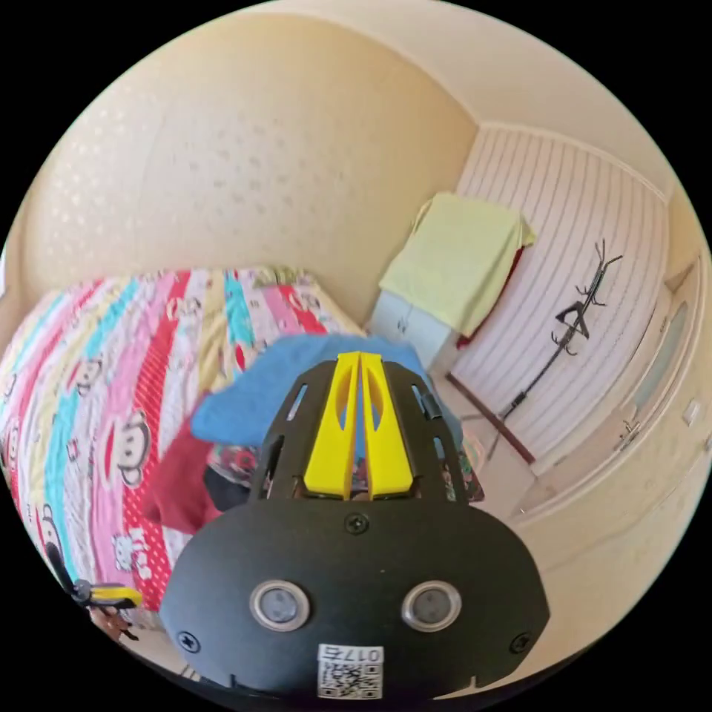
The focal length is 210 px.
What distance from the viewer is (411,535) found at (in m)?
0.041

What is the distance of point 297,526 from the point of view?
0.043 meters

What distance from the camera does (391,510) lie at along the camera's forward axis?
46 millimetres

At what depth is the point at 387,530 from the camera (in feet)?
0.139

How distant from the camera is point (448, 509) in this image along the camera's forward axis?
0.046 metres
